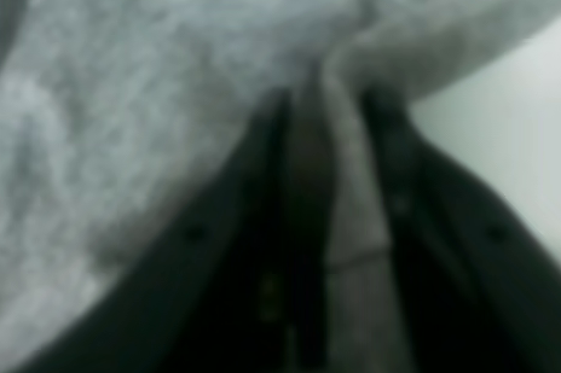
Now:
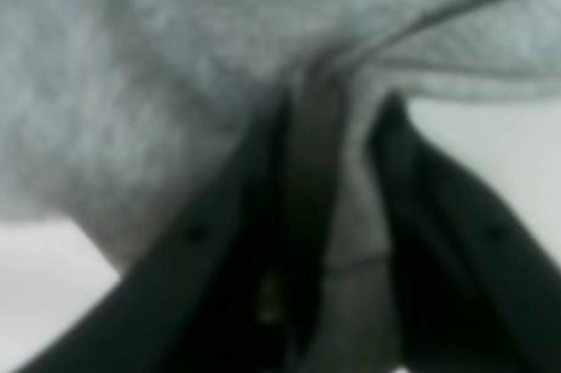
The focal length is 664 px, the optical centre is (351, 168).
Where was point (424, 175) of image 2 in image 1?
on the gripper
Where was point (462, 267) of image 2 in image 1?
on the gripper
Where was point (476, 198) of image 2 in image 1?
on the gripper
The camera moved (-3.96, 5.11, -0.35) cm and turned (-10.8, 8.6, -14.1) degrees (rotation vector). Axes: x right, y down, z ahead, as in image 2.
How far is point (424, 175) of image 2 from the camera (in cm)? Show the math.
Same point in image 1: it moves with the camera, so can't triangulate
Depth ≈ 9.5 cm
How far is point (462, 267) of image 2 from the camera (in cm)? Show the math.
Same point in image 1: it moves with the camera, so can't triangulate
Depth ≈ 7.8 cm
